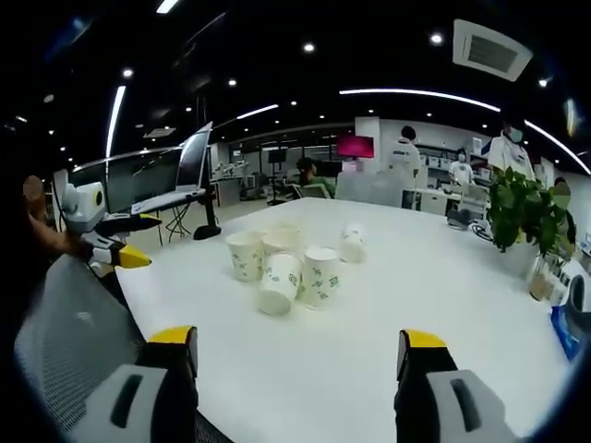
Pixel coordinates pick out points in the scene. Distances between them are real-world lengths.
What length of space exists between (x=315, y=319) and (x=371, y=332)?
3.07 inches

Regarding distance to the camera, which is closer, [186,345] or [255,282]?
[186,345]

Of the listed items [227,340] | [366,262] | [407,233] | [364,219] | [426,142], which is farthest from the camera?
[426,142]

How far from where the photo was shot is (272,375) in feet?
0.537

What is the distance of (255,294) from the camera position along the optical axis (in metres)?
0.291

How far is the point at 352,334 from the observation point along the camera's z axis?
0.699 feet

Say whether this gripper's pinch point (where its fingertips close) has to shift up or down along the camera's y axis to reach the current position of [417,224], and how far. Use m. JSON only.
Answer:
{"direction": "up", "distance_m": 0.072}

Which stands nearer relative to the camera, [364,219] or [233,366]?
[233,366]

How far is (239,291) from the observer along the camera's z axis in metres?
0.297

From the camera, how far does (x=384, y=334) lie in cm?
20.4

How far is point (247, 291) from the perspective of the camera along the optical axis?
0.977 ft

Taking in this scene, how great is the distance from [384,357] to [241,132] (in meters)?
5.531

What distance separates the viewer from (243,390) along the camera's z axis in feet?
0.468

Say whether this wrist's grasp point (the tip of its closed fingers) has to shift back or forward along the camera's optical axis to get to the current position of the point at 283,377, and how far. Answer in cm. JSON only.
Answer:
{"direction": "forward", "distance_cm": 3.3}

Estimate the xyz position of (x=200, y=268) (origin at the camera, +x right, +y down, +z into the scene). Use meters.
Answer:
(-0.193, 0.078, 0.358)

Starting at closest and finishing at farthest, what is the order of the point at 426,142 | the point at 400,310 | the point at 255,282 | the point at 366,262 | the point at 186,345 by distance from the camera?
the point at 186,345, the point at 400,310, the point at 255,282, the point at 366,262, the point at 426,142

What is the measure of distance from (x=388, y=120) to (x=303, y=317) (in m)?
5.244

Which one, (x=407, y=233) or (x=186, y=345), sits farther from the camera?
(x=407, y=233)

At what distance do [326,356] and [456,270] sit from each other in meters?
0.334

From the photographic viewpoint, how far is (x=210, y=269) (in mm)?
354

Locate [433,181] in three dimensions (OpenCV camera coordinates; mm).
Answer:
(3113, -1101, 3489)

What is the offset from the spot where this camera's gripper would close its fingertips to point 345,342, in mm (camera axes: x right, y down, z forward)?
(49, 82, 74)

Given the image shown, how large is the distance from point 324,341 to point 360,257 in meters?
0.211

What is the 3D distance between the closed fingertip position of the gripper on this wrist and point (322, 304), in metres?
0.153

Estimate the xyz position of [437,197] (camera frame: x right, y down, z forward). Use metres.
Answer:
(2.104, -0.491, 2.304)

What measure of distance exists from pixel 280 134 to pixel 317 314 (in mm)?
5184

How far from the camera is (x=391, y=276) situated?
0.318 metres
